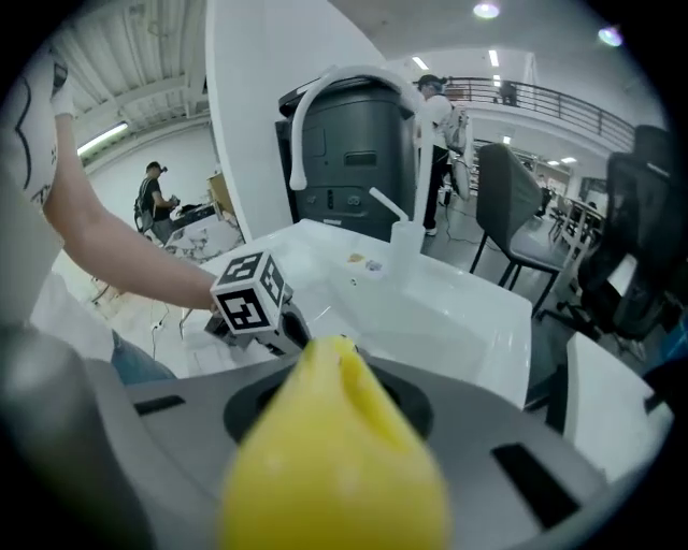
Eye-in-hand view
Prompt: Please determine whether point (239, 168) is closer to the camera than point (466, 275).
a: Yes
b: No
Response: b

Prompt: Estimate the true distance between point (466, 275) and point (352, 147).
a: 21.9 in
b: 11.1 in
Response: a

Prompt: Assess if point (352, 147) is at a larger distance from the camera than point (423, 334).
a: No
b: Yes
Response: b

